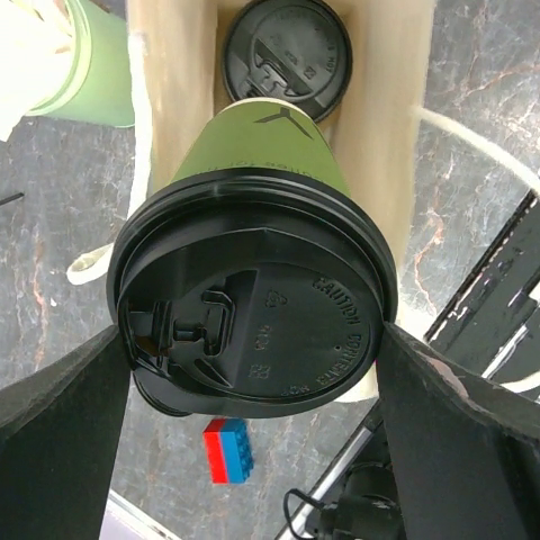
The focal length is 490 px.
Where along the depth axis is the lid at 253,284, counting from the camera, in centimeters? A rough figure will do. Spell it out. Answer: thirteen centimetres
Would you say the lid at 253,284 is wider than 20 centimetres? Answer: no
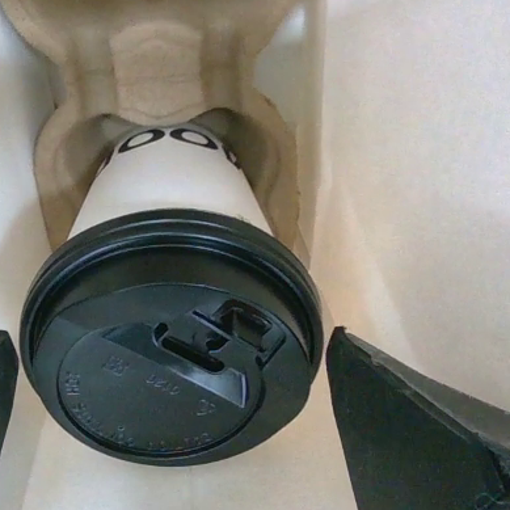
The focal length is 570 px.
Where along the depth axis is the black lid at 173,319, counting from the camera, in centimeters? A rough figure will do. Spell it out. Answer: twelve centimetres
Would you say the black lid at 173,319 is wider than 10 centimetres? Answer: no
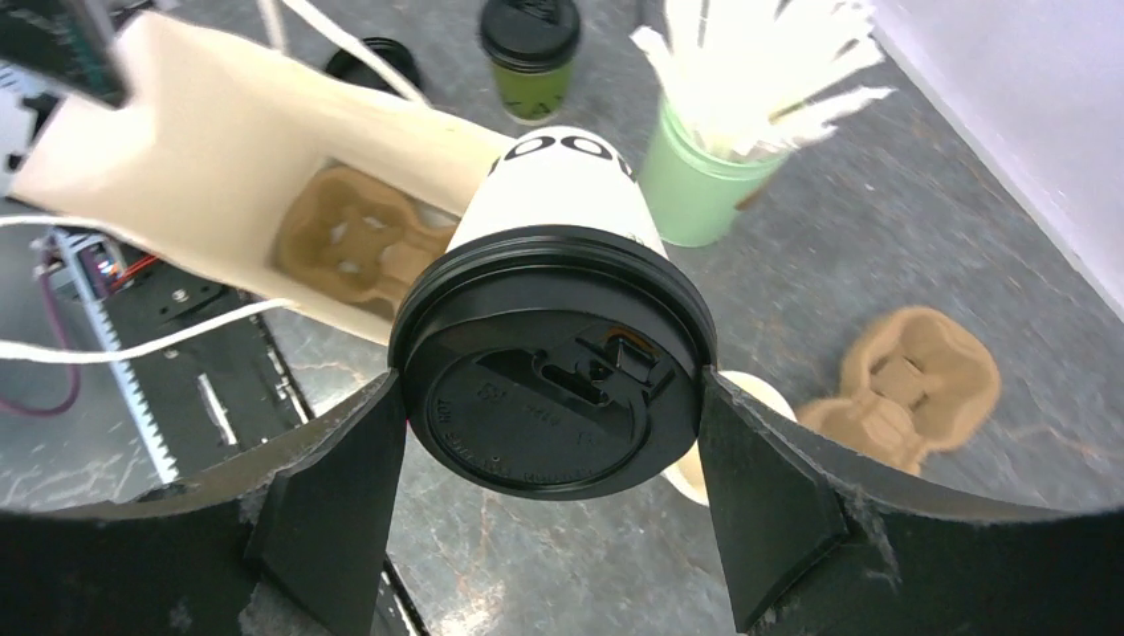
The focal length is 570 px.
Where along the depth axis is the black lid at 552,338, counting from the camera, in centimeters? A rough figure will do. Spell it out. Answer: thirteen centimetres
